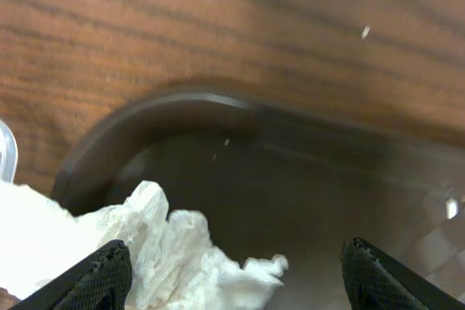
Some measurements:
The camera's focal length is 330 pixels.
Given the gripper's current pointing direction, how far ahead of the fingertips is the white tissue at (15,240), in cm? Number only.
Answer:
0.5
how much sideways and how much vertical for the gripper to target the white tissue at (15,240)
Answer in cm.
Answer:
left: 6.7, then up: 0.0
